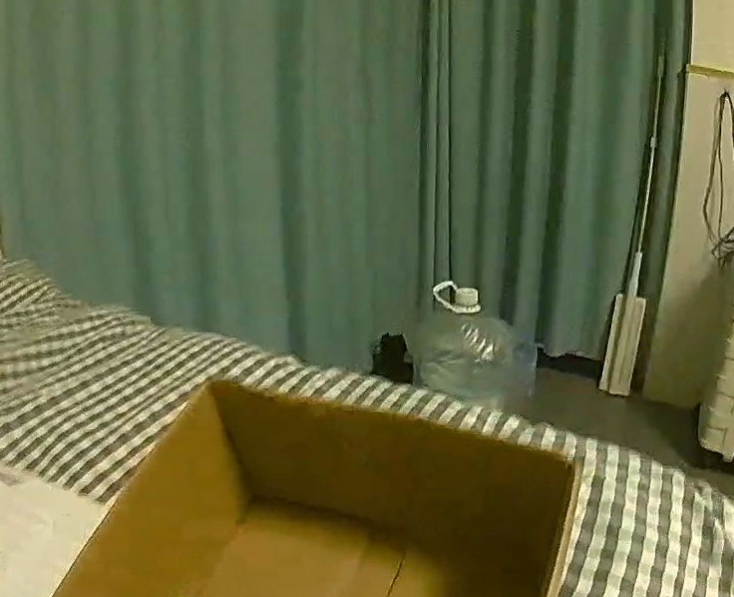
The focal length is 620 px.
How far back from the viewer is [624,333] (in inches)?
78.77

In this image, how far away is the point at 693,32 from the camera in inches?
64.76

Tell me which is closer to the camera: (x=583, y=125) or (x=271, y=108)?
(x=271, y=108)

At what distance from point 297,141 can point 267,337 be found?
0.55 metres

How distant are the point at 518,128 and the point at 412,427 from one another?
196.1 cm

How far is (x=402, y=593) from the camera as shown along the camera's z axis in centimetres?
33.3

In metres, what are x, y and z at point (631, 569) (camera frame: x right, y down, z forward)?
(0.168, 0.166, 0.336)

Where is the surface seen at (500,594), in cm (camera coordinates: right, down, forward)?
(7.7, 17.1, 32.3)

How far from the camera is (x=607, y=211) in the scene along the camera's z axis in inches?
78.51

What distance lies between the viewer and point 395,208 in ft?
7.16

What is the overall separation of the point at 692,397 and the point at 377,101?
145.4 centimetres

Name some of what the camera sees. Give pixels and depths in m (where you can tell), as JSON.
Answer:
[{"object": "bed stand teal curtains", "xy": [321, 72], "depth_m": 1.688}, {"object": "water jug", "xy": [468, 352]}]

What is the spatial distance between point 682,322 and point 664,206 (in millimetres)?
398

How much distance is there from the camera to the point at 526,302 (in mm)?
2220

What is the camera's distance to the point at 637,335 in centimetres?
198.6

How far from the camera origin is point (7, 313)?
83.6 cm

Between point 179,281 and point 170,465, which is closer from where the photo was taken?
point 170,465

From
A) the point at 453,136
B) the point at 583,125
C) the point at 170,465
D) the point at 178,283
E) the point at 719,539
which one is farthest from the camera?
the point at 453,136
